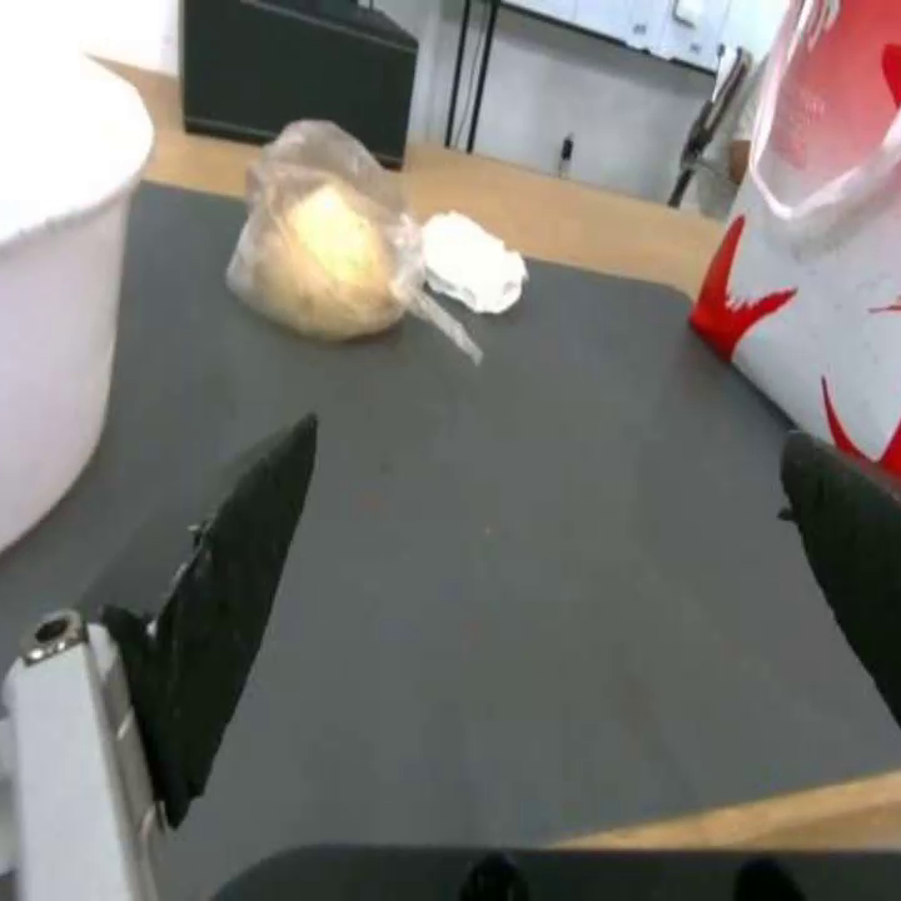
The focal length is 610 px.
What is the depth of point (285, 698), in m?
0.189
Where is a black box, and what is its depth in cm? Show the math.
Location: (264, 64)
Endpoints: (181, 57), (411, 89)
Size in the image = √((411 − 181)² + (89 − 57)²) = 232 px
Actual size ≈ 19.8 cm
Depth = focal length × actual size / size in the image = 610 × 19.8 / 232 = 52.1 cm
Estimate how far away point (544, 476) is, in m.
0.311
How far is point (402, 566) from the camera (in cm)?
24.2
